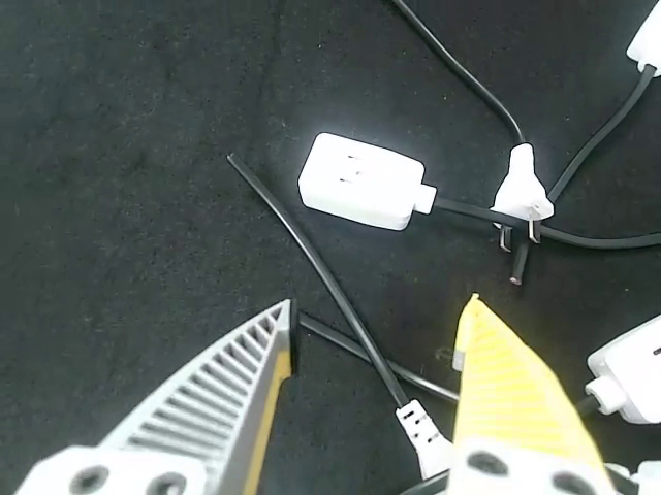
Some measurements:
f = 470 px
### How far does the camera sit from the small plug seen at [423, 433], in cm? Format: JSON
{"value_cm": 16.8}

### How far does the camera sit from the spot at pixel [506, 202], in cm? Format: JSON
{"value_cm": 19.8}

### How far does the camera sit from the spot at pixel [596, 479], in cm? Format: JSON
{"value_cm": 6.9}

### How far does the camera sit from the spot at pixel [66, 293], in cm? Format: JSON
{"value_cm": 20.8}

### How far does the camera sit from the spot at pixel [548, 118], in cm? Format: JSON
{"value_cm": 22.5}

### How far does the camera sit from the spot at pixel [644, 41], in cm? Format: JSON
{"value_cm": 22.1}

